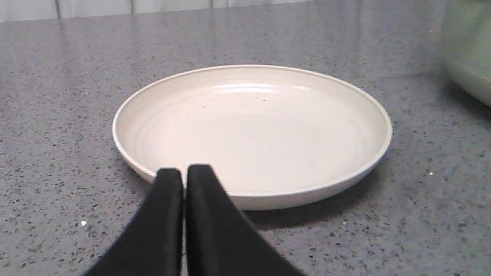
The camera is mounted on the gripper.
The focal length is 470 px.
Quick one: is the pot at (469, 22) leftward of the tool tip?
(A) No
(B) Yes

(A)

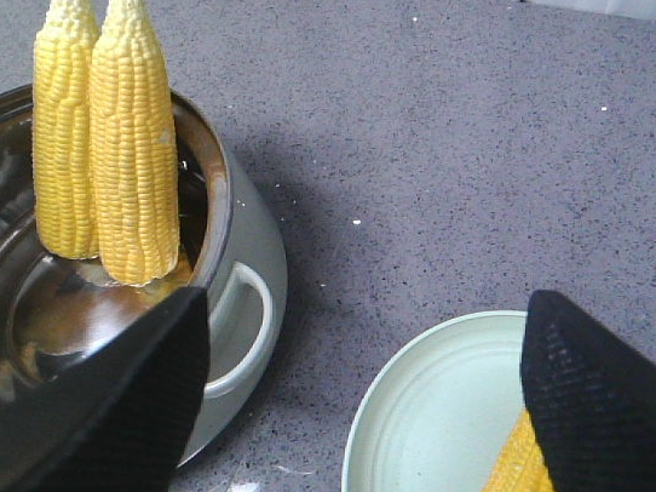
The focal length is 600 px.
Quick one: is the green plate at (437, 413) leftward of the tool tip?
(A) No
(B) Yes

(A)

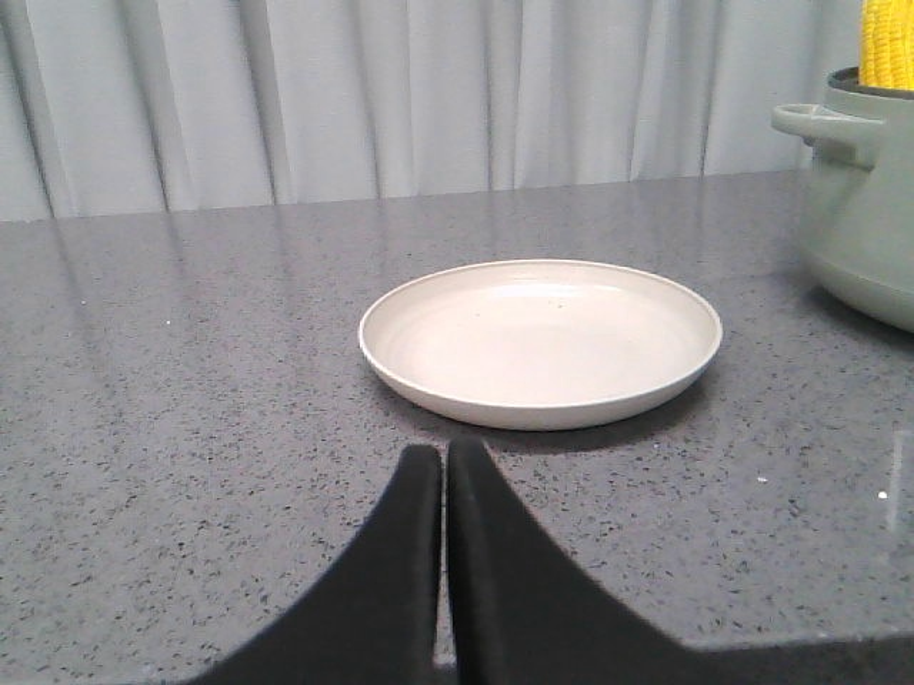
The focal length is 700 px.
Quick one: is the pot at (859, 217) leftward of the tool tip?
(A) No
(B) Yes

(A)

